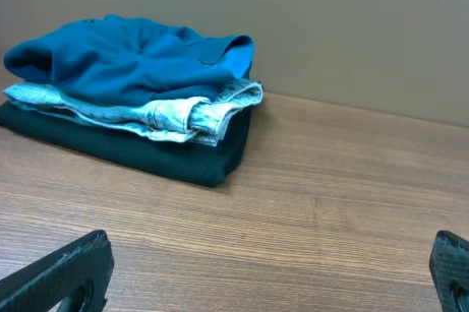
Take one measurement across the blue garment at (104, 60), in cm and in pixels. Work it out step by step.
True size ≈ 28.0 cm
Edge pixels: (4, 57), (249, 65)
Size in pixels = √((249 - 4)² + (65 - 57)²) = 245 px
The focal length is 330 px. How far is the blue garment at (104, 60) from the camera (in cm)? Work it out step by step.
Distance = focal length × true size / size in pixels = 330 × 28.0 / 245 = 37.7 cm
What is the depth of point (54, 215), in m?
0.299
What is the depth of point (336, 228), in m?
0.353
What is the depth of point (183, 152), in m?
0.376
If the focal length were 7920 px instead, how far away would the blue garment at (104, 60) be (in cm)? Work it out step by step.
Distance = focal length × true size / size in pixels = 7920 × 28.0 / 245 = 905.1 cm
